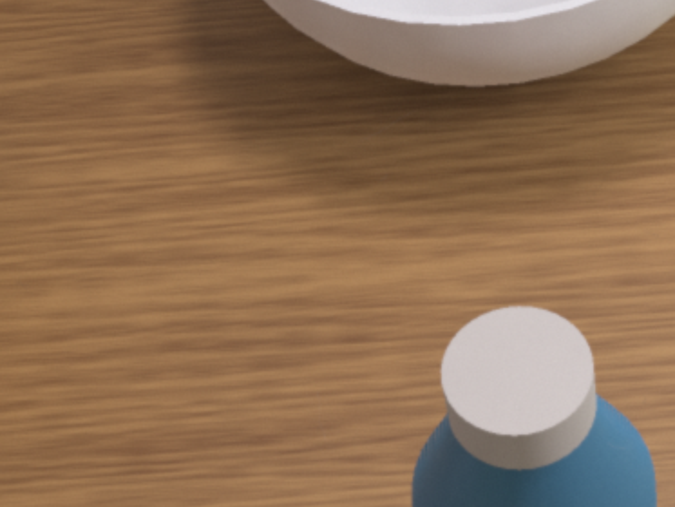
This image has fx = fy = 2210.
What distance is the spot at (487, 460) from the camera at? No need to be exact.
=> 44 centimeters
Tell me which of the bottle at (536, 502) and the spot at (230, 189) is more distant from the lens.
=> the spot at (230, 189)
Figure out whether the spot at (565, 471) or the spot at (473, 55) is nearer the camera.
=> the spot at (565, 471)
